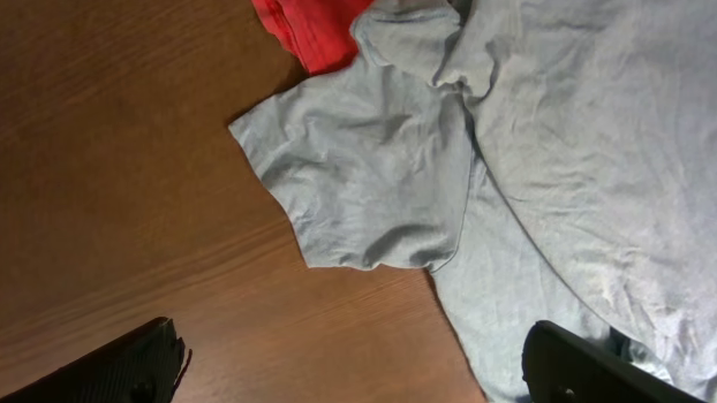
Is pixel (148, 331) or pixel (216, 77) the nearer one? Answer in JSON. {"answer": "pixel (148, 331)"}
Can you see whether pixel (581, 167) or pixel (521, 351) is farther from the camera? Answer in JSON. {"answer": "pixel (521, 351)"}
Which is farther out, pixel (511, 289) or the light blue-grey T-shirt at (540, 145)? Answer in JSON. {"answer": "pixel (511, 289)"}
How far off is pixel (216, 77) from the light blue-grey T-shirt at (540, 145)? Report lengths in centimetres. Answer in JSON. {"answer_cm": 25.5}
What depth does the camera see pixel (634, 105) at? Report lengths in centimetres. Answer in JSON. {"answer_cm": 29.3}
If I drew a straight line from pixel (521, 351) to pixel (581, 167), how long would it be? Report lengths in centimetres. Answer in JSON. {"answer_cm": 18.0}
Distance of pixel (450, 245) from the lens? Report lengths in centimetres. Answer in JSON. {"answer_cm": 31.6}
